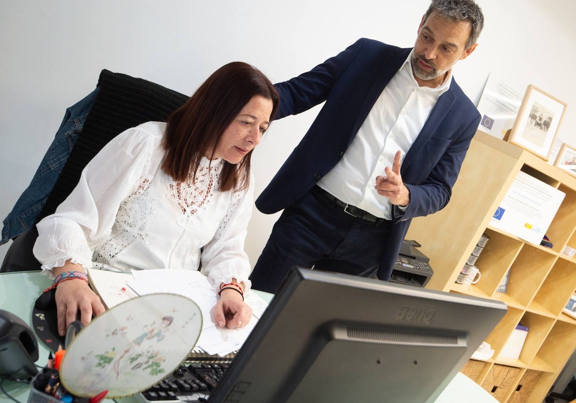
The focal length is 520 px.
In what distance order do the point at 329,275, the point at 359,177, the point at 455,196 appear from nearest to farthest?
the point at 329,275 → the point at 359,177 → the point at 455,196

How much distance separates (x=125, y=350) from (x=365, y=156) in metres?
1.50

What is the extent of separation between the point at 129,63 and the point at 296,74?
0.82 m

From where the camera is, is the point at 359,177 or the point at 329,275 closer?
the point at 329,275

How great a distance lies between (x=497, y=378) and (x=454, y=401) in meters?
2.63

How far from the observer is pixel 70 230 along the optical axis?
1.17m

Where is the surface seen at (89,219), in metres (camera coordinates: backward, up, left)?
(-1.25, -0.04, 0.48)

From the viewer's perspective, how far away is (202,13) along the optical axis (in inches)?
91.1

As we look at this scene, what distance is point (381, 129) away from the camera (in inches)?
80.3

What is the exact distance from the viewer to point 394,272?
2727 mm

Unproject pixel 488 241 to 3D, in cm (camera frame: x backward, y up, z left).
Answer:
(-347, -27, -135)

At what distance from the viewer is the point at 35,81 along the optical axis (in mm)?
2158

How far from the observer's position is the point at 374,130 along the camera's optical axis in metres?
2.03

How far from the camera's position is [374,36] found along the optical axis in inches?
109

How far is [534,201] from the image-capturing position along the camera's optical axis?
315cm

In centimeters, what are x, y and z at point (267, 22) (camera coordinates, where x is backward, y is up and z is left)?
(-247, 86, 10)

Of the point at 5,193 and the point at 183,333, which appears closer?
the point at 183,333

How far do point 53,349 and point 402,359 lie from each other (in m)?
0.60

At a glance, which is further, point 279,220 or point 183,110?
point 279,220

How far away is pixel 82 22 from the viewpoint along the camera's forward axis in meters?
2.15

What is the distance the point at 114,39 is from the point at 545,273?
3.02 m

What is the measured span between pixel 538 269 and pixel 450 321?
10.2ft

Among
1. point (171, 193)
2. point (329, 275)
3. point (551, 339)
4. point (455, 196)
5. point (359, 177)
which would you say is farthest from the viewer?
point (551, 339)
